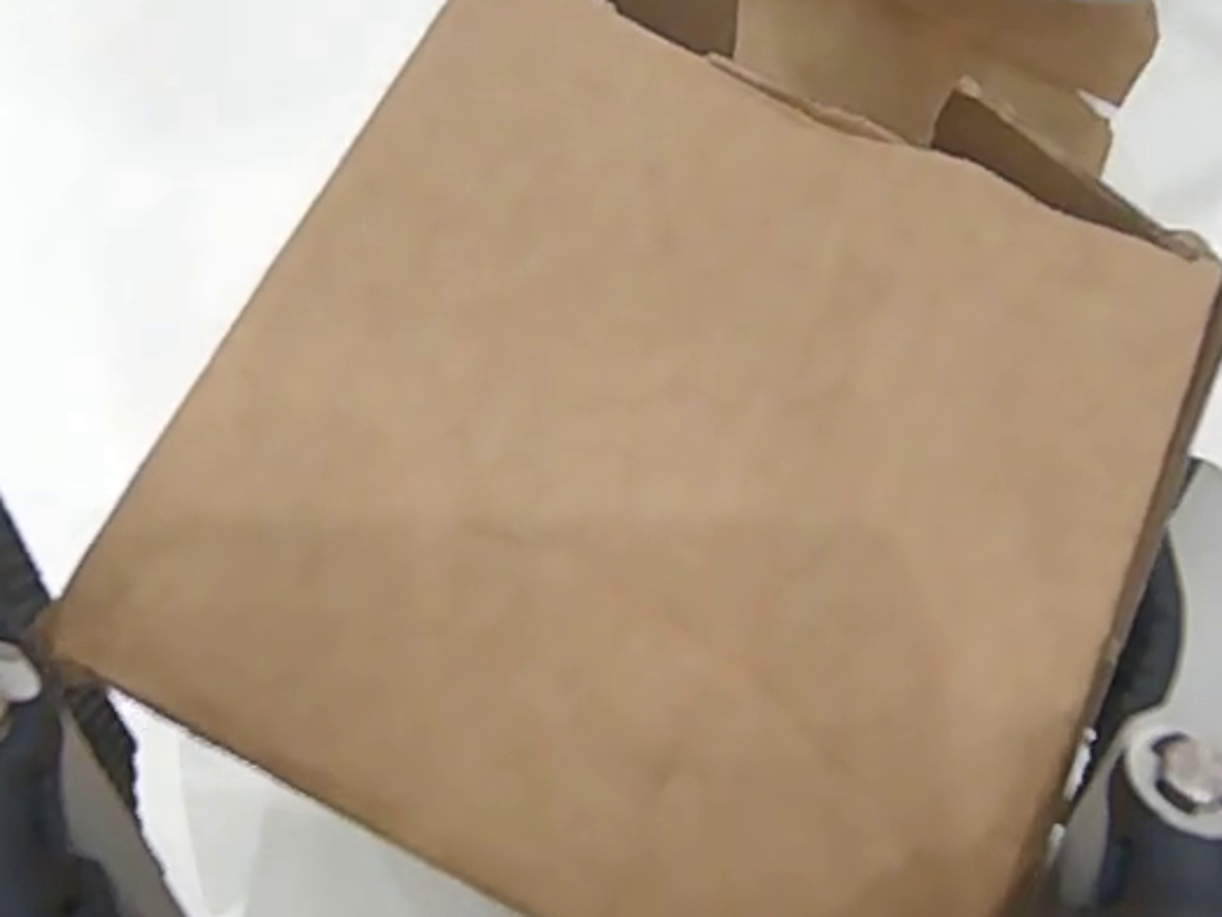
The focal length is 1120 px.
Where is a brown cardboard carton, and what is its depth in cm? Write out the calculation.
Location: (658, 500)
Endpoints: (307, 217), (1107, 659)
Apparent size = sqrt((1107 - 307)^2 + (659 - 217)^2) = 914 px
True size ≈ 8.2 cm
Depth = focal length * true size / apparent size = 1120 * 8.2 / 914 = 10.0 cm
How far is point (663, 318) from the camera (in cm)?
10.3
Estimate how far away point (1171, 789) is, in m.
0.080
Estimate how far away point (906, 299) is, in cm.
10.3
